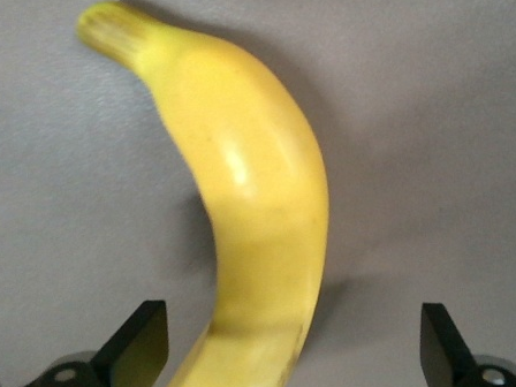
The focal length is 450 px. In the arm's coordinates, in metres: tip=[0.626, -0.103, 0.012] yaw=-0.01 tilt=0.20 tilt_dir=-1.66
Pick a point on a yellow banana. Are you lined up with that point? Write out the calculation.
Yellow banana: at (255, 202)
Where the gripper would land: (293, 328)
Gap right in the image ≈ -0.008 m
Gap up in the image ≈ 0.058 m
Image right, in the arm's axes = (cos(yaw), sin(yaw)) = (cos(-0.01), sin(-0.01)) = (1.000, -0.010)
Image up, in the arm's axes = (-sin(yaw), cos(yaw)) = (0.010, 1.000)
Move = gap right × image right + gap up × image up = -0.008 × (1.000, -0.010) + 0.058 × (0.010, 1.000) = (-0.007, 0.058) m
Goal = tip + move = (0.626, -0.103) + (-0.007, 0.058) = (0.619, -0.045) m
Distance to move = √((-0.007)² + 0.058²) = 0.058 m
Lined up (within 0.02 m)? 0.058 ≥ 0.02, so no
